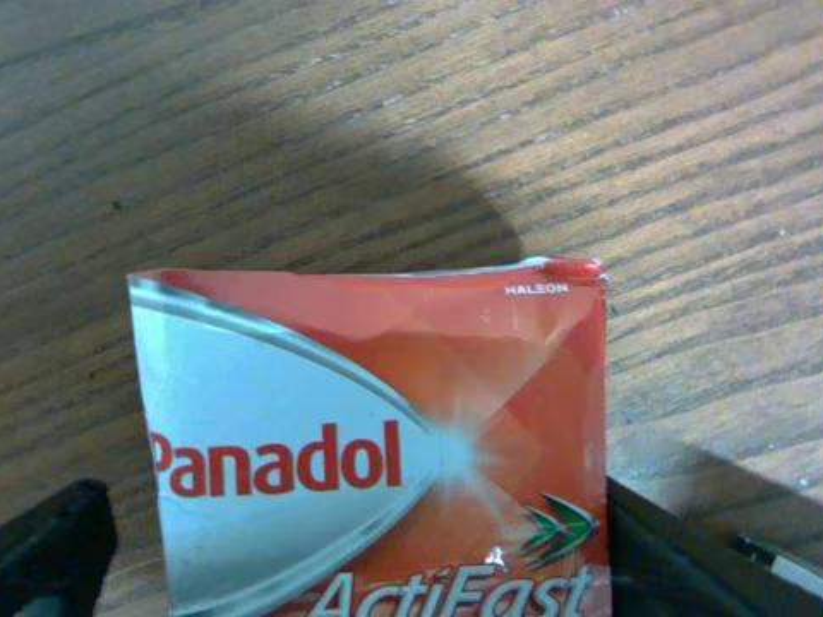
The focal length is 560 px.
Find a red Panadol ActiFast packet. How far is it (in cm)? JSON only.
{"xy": [378, 403], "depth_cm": 7.6}
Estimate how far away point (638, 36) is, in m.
0.118
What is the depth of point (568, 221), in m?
0.117
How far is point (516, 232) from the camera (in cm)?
11.6
